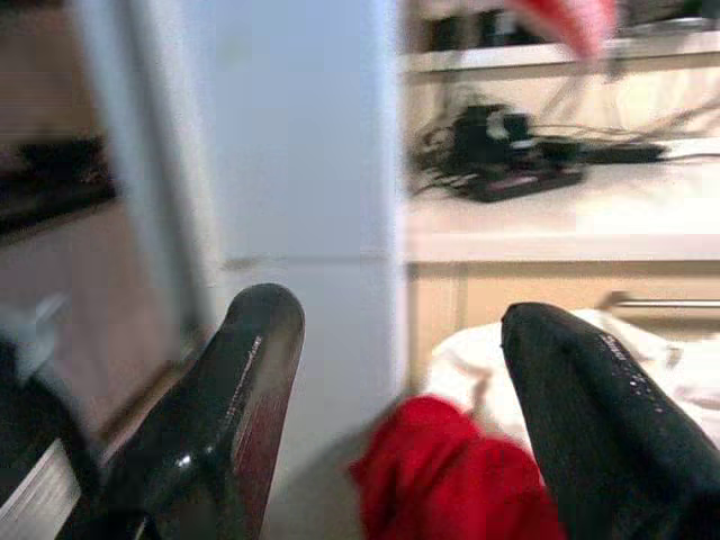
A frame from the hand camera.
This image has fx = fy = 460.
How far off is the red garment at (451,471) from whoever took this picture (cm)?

About 26.0 centimeters

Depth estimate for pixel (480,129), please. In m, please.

About 0.820 meters

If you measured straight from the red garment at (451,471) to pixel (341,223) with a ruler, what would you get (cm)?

About 18.1 centimeters

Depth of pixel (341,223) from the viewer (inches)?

About 13.2 inches

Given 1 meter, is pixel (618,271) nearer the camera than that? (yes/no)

Yes

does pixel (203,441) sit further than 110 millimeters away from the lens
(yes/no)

No

